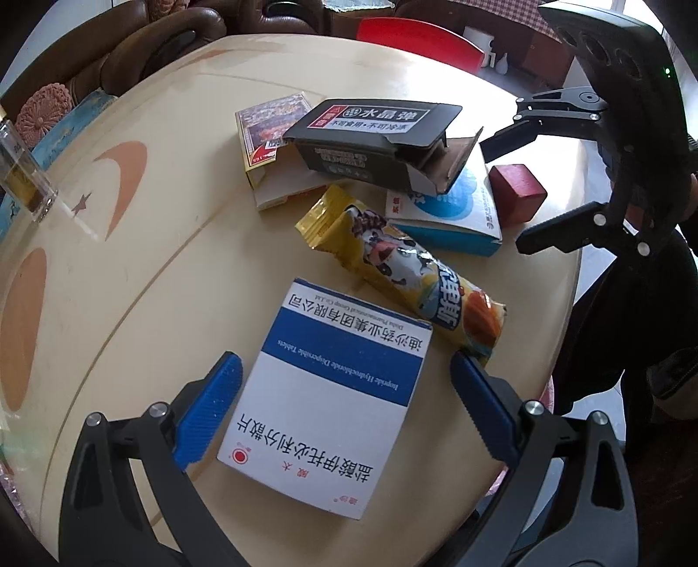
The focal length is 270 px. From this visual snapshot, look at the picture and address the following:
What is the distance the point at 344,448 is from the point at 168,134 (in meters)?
0.309

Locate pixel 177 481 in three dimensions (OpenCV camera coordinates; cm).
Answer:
(-4.1, 4.8, 4.0)

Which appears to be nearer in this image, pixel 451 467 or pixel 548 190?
pixel 451 467

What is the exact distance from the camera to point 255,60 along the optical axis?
11.07 inches

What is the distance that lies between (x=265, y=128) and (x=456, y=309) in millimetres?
165

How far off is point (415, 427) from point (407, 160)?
0.118 meters

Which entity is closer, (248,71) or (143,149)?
(143,149)

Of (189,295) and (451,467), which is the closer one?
(451,467)

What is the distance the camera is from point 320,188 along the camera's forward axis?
158 mm

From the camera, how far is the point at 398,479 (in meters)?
0.095

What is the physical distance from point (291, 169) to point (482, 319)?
134mm

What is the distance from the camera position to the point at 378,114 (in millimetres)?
125

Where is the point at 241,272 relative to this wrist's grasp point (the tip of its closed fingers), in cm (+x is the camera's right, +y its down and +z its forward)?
(-5.8, -3.9, 0.6)

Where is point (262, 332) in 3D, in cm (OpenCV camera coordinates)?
(-4.2, 2.5, 12.3)

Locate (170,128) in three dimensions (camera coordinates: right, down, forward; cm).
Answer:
(-19.3, -16.4, 20.7)

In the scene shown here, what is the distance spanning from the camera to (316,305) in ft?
0.345

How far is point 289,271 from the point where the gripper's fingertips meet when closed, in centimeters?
5.0

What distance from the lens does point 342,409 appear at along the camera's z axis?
0.089 m

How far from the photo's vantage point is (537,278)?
0.447ft

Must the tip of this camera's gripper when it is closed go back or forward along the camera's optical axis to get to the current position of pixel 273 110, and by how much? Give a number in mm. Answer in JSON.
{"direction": "forward", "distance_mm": 39}

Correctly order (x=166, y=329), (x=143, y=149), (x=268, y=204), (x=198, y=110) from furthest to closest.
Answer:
(x=198, y=110), (x=143, y=149), (x=268, y=204), (x=166, y=329)

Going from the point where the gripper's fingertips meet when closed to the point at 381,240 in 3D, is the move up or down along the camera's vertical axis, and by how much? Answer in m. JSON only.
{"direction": "up", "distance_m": 0.051}

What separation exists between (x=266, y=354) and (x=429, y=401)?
0.245 ft

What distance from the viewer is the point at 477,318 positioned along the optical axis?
0.332 feet

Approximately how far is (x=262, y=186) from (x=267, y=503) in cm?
17.5

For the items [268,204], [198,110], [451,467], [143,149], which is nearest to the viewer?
[451,467]

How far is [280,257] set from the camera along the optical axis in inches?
5.53
